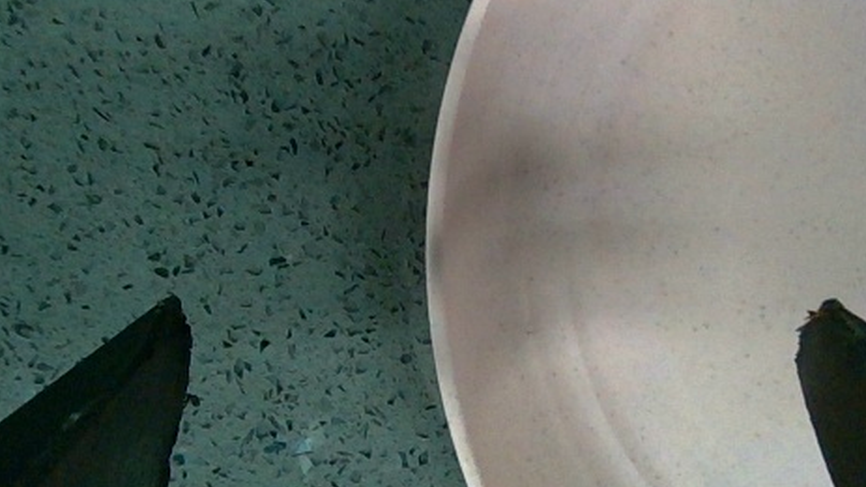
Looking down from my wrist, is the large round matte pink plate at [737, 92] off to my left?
No.

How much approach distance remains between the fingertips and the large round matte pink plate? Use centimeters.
6.6 cm.

